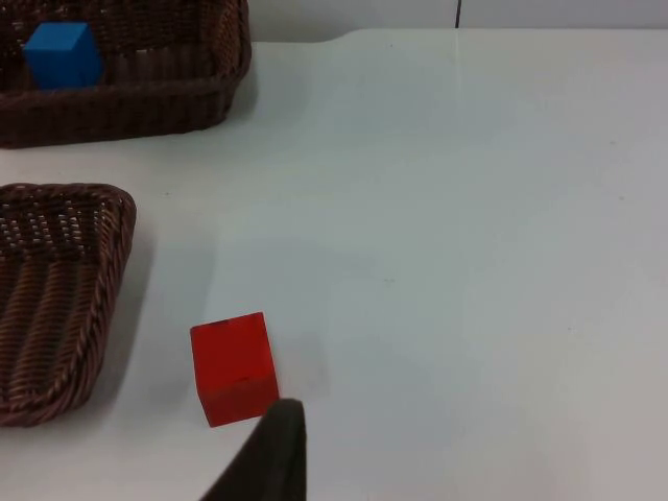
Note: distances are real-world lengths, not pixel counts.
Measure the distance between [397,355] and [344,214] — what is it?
0.146 m

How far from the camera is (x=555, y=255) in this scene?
50.4 centimetres

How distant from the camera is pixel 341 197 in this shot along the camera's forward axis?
55.6 centimetres

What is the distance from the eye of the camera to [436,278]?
0.493 meters

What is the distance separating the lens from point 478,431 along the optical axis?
410mm

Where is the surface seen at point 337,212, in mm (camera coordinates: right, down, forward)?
(4, -48, 544)

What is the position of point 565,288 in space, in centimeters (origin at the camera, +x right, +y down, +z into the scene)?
(17.5, 1.5, 48.2)

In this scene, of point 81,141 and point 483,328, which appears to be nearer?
point 483,328

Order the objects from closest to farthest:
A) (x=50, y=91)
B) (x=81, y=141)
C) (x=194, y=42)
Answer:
(x=50, y=91)
(x=81, y=141)
(x=194, y=42)

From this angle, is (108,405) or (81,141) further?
(81,141)

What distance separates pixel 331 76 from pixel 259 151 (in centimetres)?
13.7

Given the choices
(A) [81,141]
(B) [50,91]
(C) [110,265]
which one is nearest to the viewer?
(C) [110,265]

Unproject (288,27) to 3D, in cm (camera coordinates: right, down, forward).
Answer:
(-5.1, -28.0, 74.2)

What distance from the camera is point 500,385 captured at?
431 mm

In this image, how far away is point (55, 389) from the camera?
0.370 meters

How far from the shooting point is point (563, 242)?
0.512m

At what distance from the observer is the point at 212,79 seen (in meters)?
0.560

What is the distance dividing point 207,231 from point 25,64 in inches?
12.80

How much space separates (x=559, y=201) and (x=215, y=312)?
11.86 inches

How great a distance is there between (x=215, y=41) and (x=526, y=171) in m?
0.349

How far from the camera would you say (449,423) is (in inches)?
16.32

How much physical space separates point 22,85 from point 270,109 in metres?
0.257
